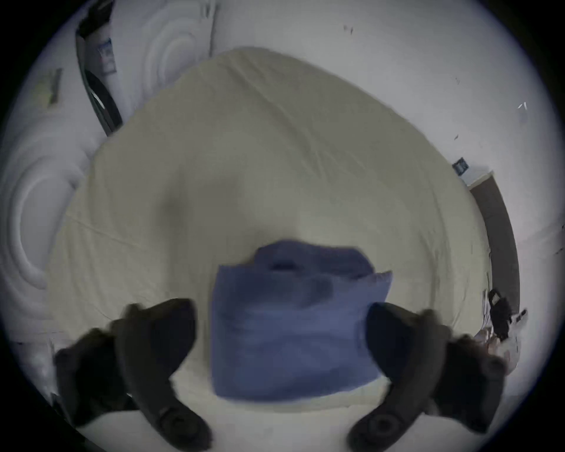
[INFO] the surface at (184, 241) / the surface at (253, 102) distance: 11.5 in
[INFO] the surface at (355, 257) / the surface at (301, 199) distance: 4.4 in
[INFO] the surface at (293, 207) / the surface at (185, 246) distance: 5.6 in
